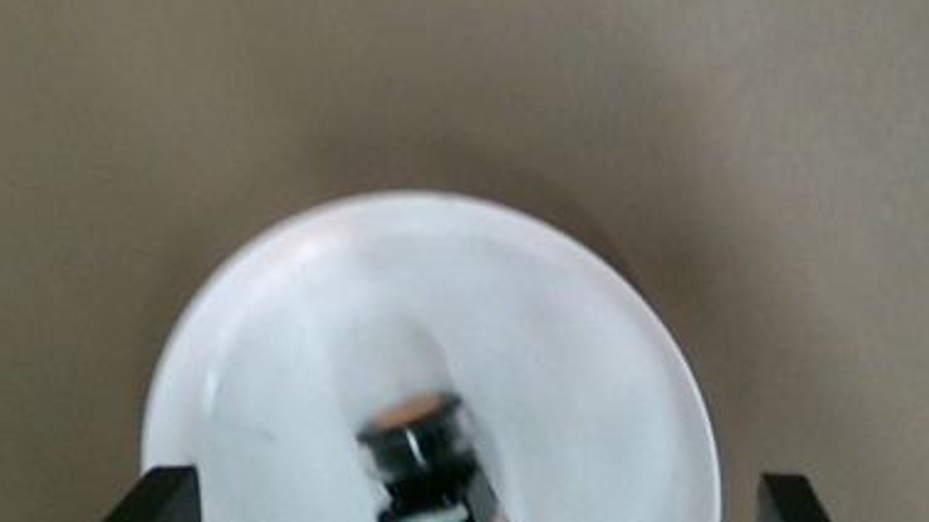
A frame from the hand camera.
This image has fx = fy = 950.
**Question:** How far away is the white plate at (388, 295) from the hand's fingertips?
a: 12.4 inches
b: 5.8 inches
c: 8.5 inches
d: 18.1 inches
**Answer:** b

